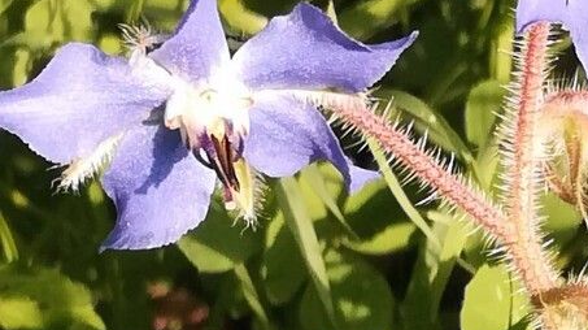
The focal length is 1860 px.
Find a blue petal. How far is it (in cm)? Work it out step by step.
Location: (313, 55)
Edge pixels: (235, 53), (397, 56)
Size in the image = √((397 - 235)² + (56 - 53)²) = 162 px
Real size ≈ 1.2 cm
Distance = focal length · real size / size in the image = 1860 · 1.2 / 162 = 13.8 cm
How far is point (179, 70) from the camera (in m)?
0.134
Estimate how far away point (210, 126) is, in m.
0.134
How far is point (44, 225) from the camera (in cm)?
17.5
